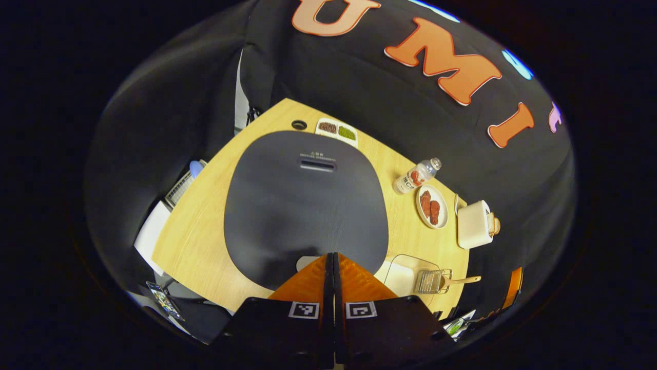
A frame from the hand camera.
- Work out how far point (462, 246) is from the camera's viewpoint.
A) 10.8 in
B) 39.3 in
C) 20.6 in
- C)
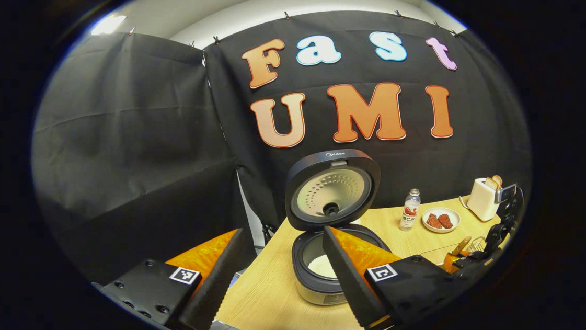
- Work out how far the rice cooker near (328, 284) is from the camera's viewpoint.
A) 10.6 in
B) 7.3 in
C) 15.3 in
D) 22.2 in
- A)
